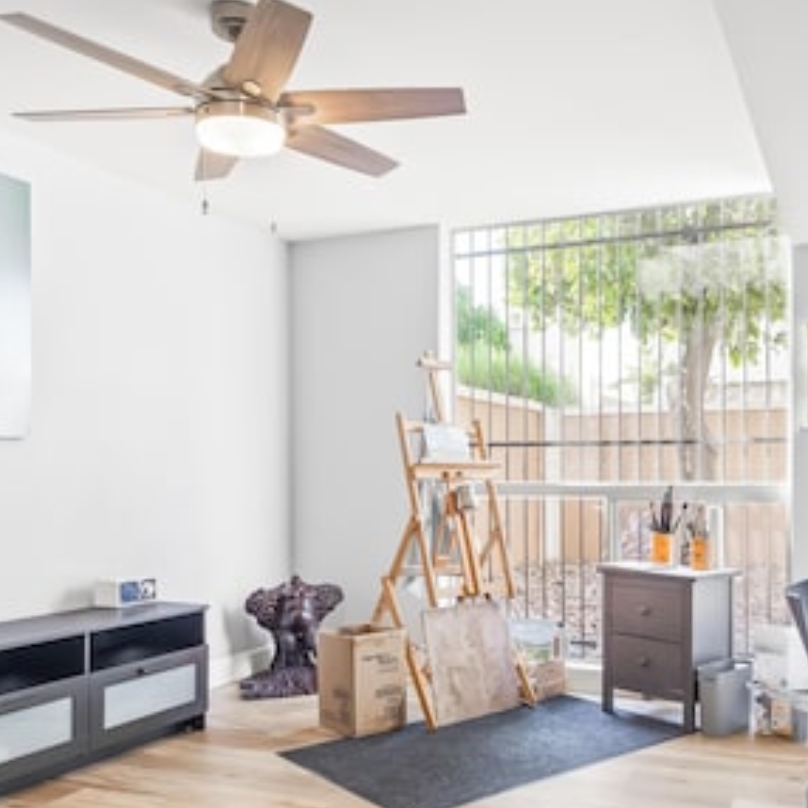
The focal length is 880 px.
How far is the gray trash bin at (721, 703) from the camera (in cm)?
399.8
